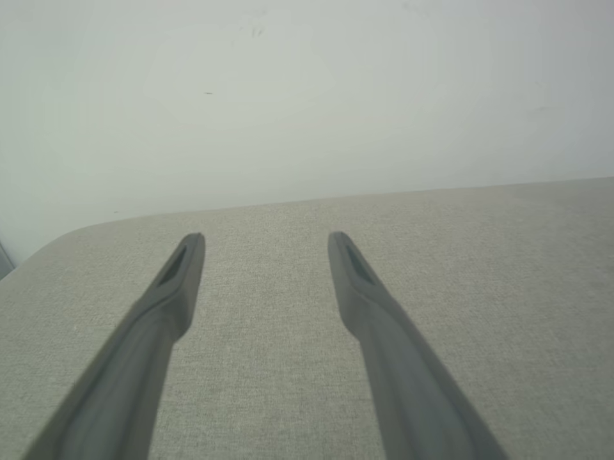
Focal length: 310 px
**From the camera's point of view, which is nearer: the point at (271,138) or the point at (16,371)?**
the point at (16,371)

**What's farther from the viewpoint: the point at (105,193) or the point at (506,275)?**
the point at (105,193)

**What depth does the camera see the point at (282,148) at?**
65.4 cm

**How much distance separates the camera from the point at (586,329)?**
24.8 cm

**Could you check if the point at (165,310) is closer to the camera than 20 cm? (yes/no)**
yes

